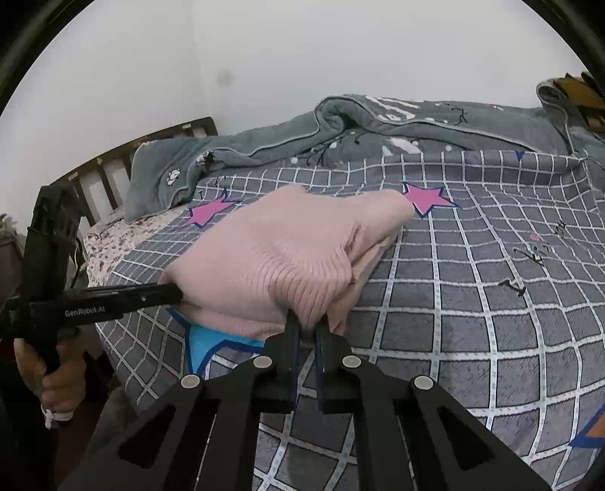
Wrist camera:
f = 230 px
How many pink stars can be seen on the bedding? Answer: There are two pink stars on the bedding.
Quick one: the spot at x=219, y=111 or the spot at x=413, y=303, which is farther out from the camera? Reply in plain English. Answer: The spot at x=219, y=111, by depth.
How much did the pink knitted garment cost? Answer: Can't tell from the photo.
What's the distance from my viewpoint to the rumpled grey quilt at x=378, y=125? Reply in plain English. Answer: Maybe 46.0 centimetres.
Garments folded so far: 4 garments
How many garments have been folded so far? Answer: 4 garments
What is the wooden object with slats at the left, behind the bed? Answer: It looks like a slatted wooden headboard.
